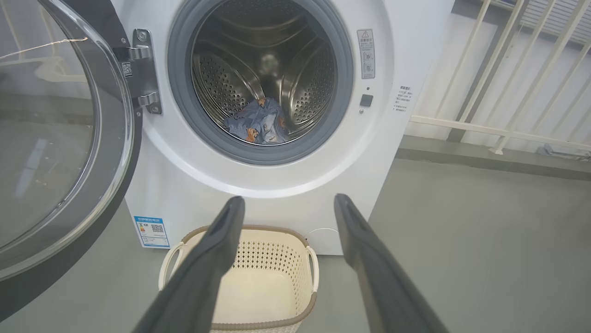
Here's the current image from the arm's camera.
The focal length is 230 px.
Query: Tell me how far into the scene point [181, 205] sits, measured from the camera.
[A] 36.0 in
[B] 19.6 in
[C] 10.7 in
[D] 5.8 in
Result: B
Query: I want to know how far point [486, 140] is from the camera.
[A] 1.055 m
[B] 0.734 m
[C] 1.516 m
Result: C
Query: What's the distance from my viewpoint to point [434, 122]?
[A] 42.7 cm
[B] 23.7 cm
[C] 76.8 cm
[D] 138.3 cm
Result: D
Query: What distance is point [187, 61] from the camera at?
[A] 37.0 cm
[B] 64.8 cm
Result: A
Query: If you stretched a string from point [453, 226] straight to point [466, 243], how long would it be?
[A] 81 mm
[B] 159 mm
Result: A
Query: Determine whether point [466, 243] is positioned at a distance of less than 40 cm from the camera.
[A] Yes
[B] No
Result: B
